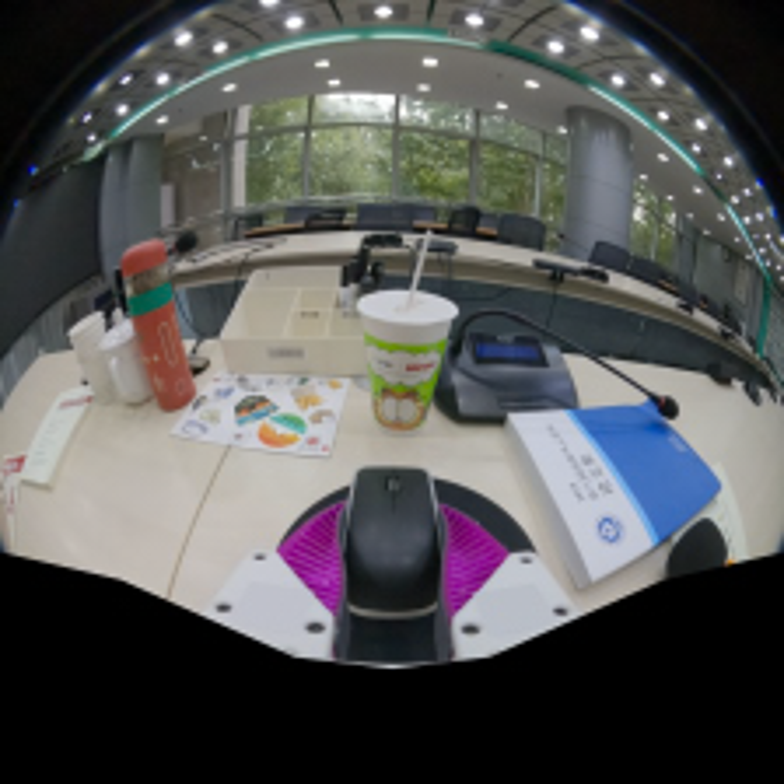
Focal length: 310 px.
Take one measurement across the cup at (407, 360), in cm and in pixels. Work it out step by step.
True size ≈ 14.1 cm
Edges: (407, 292), (407, 432)
Size in the image = 432 − 292 = 140 px
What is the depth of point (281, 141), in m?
3.546
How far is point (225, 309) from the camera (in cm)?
179.8
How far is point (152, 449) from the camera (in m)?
0.276
